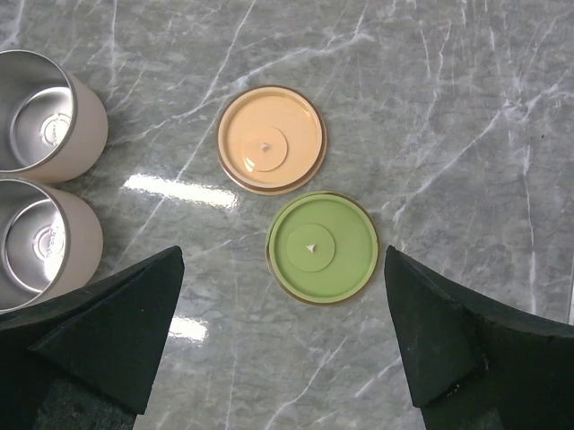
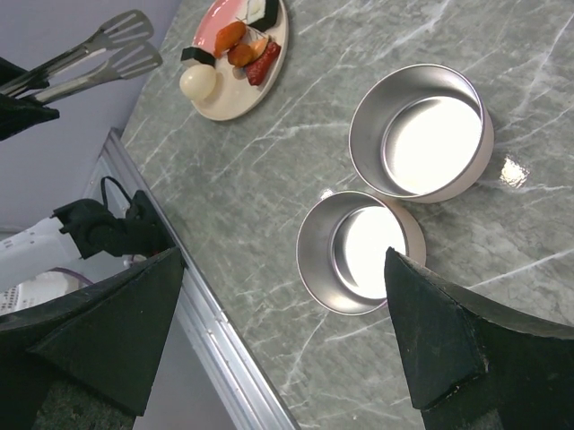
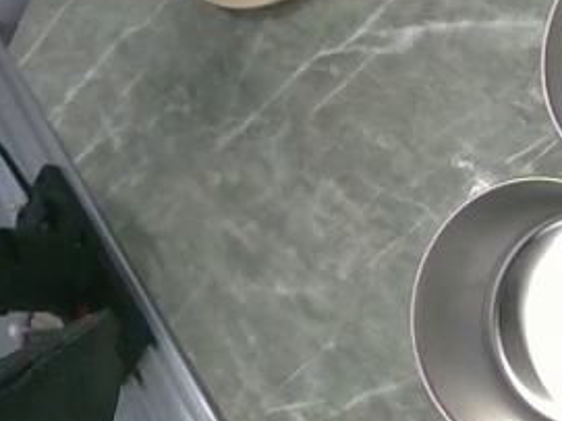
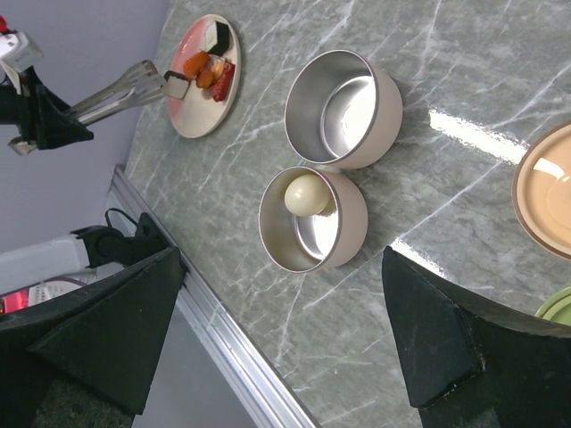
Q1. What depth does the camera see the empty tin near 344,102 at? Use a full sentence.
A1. Judging by eye, the empty tin near 344,102 is 41.1 cm from the camera.

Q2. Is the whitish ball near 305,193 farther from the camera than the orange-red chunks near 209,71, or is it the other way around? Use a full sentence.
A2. Of the whitish ball near 305,193 and the orange-red chunks near 209,71, the one with the larger depth is the orange-red chunks.

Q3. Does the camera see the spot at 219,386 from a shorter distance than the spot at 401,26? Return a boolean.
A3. false

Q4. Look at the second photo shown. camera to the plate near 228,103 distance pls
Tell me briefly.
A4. The depth of the plate near 228,103 is 52.7 cm.

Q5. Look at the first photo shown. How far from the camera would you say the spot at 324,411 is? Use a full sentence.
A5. The photo places the spot at 324,411 at a depth of 34.2 cm.

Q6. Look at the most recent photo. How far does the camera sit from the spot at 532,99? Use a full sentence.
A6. Looking through the camera, the spot at 532,99 is about 29.2 cm away.

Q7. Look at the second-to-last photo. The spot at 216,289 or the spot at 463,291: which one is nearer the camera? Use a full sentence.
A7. Of the two, the spot at 216,289 and the spot at 463,291, the one nearest the camera is the spot at 463,291.

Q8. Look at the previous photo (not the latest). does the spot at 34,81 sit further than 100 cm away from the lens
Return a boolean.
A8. false

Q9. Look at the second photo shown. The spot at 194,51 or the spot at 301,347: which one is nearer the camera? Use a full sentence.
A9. In the depth comparison of the spot at 194,51 and the spot at 301,347, the closer one is the spot at 301,347.

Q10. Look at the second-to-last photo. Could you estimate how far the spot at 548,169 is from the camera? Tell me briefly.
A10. The depth of the spot at 548,169 is 38.5 cm.

